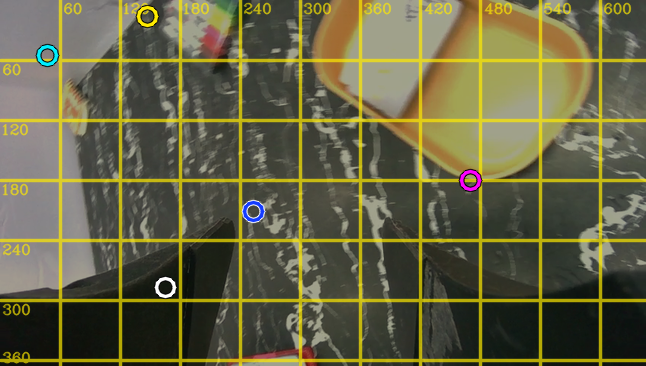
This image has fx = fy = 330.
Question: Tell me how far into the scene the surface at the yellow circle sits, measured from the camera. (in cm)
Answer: ~52.6cm.

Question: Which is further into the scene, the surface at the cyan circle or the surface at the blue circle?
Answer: The surface at the cyan circle.

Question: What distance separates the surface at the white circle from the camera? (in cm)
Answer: ~8.3cm.

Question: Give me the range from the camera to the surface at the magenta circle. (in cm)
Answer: ~25.3cm.

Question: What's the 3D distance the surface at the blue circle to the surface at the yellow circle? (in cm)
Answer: ~38.4cm.

